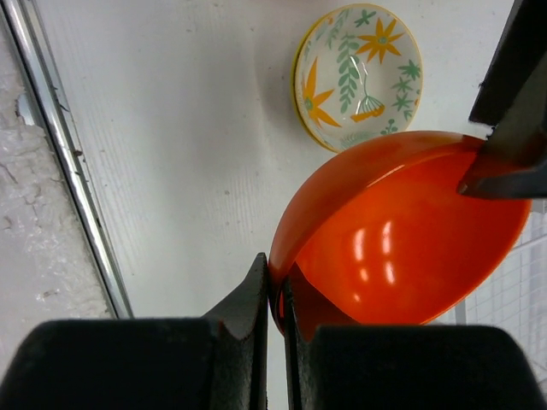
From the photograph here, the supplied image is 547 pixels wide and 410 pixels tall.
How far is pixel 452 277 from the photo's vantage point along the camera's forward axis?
0.170 metres

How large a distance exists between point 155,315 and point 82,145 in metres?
0.179

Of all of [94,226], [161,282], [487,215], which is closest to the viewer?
[487,215]

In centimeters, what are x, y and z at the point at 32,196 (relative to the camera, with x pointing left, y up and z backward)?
(20.3, 1.2, -27.2)

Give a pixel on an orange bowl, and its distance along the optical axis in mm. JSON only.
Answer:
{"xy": [402, 248], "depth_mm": 178}

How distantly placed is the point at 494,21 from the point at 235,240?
393mm

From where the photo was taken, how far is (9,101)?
0.821 feet

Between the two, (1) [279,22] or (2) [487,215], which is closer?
(2) [487,215]

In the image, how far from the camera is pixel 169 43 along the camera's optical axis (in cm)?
28.1

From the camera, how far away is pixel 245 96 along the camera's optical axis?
315mm

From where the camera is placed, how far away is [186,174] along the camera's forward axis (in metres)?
0.316

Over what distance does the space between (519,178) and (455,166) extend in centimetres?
4.7

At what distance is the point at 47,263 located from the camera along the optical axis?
29.0 centimetres

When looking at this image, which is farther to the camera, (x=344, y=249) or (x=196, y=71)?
(x=196, y=71)

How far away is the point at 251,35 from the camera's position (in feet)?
0.989

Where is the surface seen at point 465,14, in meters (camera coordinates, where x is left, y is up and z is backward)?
(-0.208, 0.221, -0.373)

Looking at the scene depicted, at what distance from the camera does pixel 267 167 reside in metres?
0.342

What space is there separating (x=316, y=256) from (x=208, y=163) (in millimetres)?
190
